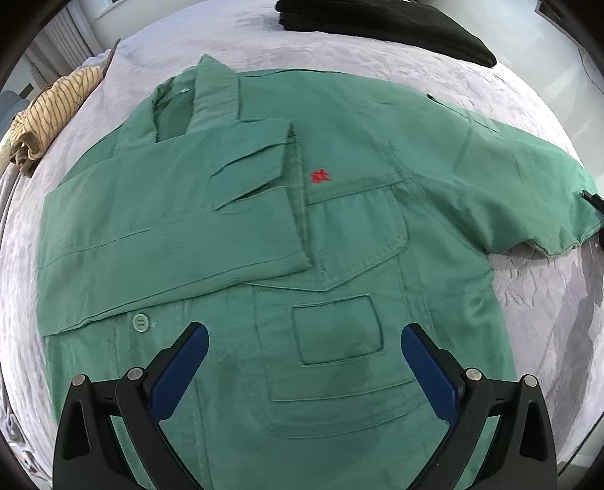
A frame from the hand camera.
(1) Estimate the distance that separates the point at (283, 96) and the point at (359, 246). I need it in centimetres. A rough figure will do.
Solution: I get 16 centimetres.
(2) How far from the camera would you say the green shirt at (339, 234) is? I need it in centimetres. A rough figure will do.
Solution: Roughly 15 centimetres from the viewpoint.
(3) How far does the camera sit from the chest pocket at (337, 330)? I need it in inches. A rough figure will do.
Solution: 5 inches or so.
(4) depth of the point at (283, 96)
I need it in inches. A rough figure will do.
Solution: Roughly 7 inches from the viewpoint.
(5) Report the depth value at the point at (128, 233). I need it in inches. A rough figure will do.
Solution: Close to 7 inches.
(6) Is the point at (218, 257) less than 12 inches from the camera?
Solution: yes
